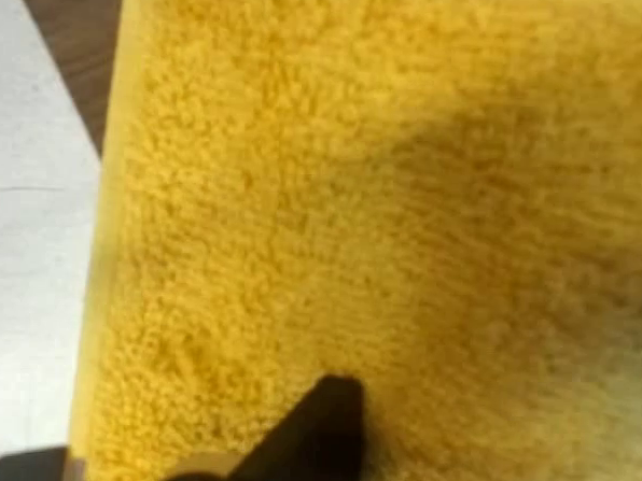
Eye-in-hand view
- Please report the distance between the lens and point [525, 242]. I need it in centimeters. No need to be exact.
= 14
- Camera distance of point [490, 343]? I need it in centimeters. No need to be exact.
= 14
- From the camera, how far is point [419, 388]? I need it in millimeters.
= 145
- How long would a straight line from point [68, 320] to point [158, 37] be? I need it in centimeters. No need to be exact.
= 96
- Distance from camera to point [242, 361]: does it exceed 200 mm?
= no
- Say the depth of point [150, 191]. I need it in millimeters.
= 146
